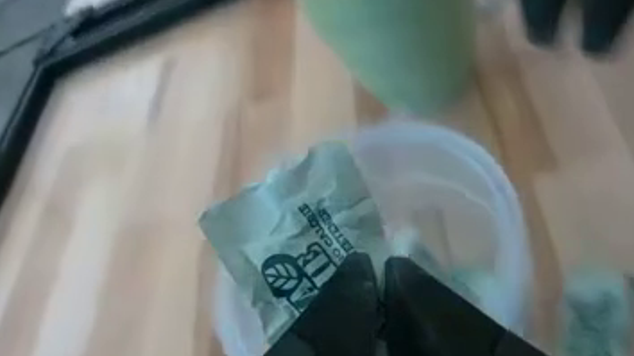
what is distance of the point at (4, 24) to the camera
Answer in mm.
3116 millimetres

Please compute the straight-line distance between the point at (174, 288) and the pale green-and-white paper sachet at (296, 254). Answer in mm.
242 millimetres

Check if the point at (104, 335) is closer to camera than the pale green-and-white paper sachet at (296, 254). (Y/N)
N

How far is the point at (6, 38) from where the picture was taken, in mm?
2972 millimetres

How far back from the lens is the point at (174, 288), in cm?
33.5 centimetres

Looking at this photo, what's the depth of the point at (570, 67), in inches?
12.0 inches

